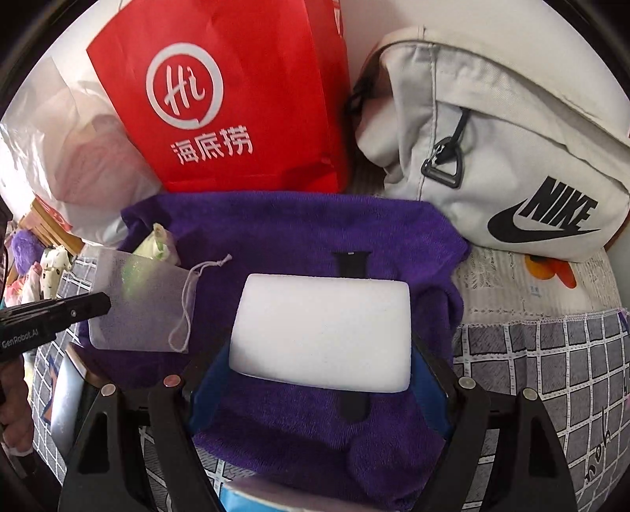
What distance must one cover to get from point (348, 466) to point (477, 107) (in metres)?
0.245

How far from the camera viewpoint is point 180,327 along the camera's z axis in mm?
177

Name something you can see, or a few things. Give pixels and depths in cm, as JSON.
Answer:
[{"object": "pale grey waist bag", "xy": [504, 150], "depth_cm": 12.0}, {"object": "red paper bag", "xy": [236, 99], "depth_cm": 14.4}, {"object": "white sponge block", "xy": [321, 331], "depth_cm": 9.8}, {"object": "black strap", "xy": [351, 264], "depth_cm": 19.9}]

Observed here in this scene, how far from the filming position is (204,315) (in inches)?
7.47

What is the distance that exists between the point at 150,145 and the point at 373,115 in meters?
0.230

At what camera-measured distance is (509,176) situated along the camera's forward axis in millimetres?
128

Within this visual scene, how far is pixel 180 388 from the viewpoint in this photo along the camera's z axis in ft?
0.213

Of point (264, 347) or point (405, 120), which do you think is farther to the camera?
point (405, 120)

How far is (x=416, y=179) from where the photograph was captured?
175mm

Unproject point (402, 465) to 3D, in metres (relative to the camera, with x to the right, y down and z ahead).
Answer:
(0.050, 0.121, 0.106)

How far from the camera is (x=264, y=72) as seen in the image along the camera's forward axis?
0.125 meters

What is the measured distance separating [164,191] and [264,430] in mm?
297

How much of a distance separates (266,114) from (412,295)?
172mm

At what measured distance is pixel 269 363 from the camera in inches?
3.68

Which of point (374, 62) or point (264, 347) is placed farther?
point (374, 62)

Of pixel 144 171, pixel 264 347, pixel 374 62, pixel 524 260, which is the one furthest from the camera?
pixel 144 171

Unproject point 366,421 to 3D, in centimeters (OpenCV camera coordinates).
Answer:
(3.0, 9.9, 13.3)

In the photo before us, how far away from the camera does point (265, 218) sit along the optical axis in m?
0.226
